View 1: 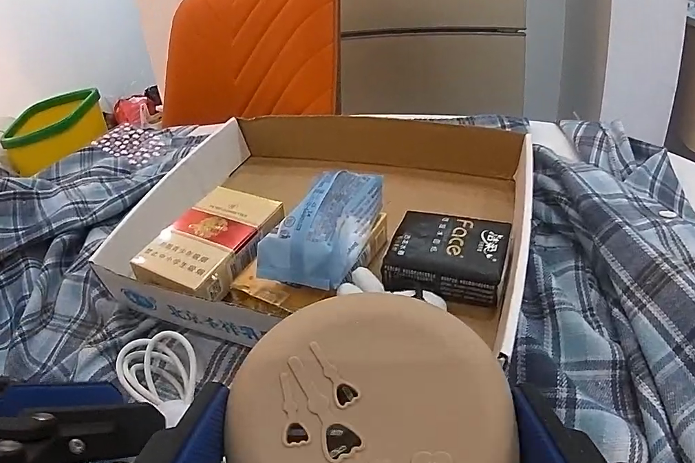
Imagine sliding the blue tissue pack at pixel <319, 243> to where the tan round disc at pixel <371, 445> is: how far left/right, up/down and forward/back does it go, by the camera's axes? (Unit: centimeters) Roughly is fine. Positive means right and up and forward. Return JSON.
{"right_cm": 2, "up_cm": -6, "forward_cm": -9}
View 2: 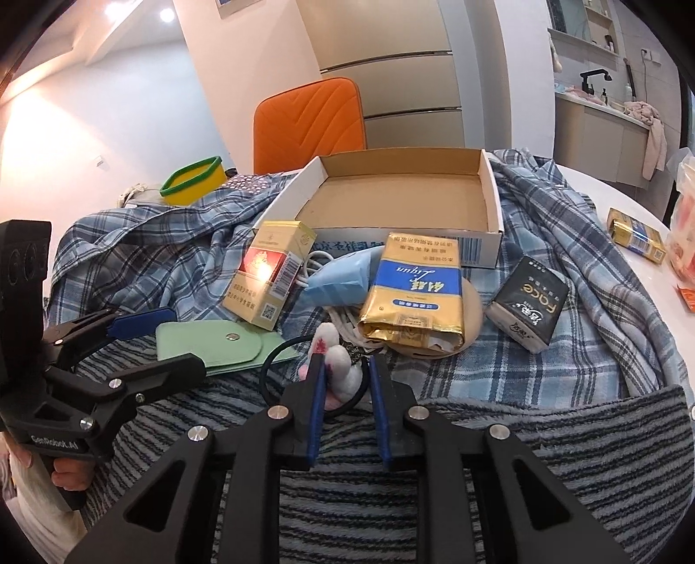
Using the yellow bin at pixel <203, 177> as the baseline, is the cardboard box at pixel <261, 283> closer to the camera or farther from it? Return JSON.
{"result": "closer"}
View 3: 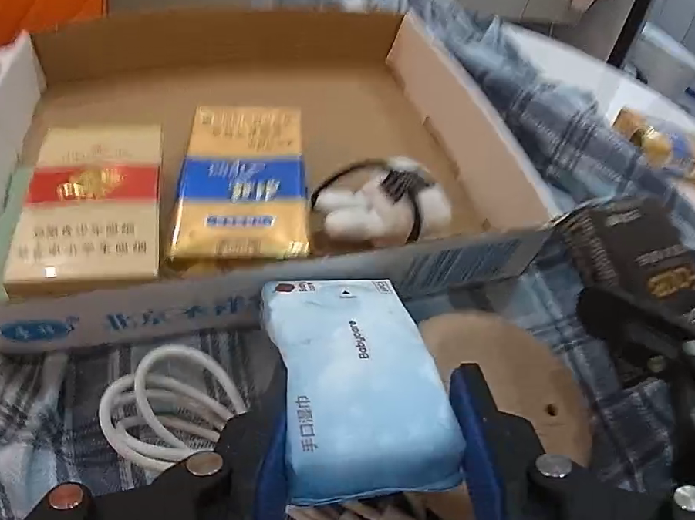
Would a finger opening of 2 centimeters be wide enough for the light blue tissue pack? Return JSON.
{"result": false}
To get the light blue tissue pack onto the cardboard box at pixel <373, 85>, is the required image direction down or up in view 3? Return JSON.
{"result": "up"}
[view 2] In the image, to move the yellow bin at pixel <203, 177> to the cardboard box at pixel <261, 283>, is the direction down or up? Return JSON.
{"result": "down"}
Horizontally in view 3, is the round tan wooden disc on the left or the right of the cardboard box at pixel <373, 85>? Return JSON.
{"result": "right"}
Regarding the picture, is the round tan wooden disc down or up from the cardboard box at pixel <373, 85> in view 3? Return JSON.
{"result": "down"}
